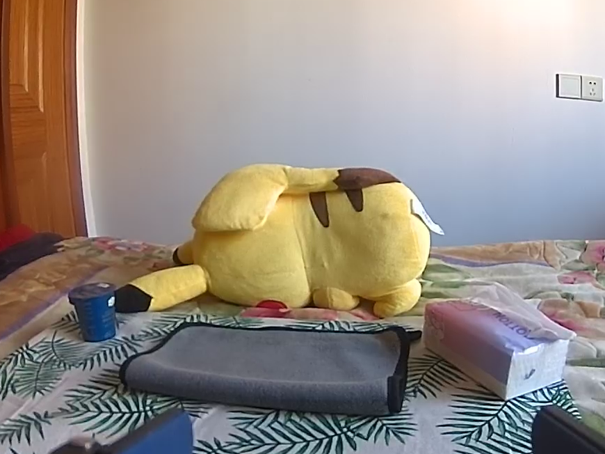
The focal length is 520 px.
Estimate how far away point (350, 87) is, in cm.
168.0
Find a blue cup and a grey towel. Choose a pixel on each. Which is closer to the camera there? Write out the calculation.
Blue cup: at (93, 300), depth ≈ 60.0 cm
Grey towel: at (298, 369), depth ≈ 54.0 cm
Depths: 54.0 < 60.0
Closer: grey towel
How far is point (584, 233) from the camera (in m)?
1.718
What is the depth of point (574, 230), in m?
1.719
